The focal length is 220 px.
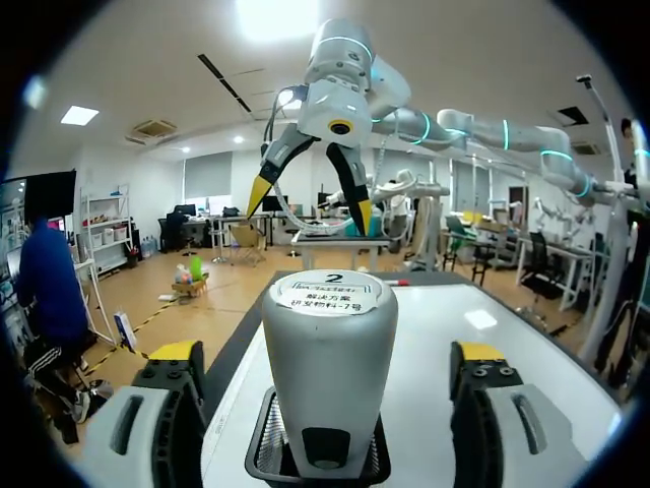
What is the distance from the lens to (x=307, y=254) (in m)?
1.525

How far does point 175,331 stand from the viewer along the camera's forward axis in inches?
55.91

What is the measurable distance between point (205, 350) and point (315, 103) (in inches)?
66.32

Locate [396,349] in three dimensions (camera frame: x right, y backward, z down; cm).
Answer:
(11.1, -32.4, 16.4)

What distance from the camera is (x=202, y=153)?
4350mm

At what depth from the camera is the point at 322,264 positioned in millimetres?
3375

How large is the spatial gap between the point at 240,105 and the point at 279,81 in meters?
0.880

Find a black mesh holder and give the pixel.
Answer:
(266, 459)

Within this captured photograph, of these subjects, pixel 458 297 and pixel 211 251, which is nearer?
pixel 458 297

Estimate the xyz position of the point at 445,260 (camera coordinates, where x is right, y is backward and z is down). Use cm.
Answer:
(138.5, -233.4, 11.0)

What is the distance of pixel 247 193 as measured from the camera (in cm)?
491.3

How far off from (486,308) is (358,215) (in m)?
0.433

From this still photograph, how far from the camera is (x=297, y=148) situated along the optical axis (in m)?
0.241

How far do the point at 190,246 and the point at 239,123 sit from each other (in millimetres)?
3126

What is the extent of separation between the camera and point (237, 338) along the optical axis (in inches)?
13.58

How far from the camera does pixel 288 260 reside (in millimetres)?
3830

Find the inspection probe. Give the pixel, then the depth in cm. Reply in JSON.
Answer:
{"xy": [330, 337], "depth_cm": 6.3}

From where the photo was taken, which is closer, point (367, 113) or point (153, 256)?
point (367, 113)

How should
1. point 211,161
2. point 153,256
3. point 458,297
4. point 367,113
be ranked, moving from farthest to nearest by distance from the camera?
point 211,161 → point 153,256 → point 458,297 → point 367,113
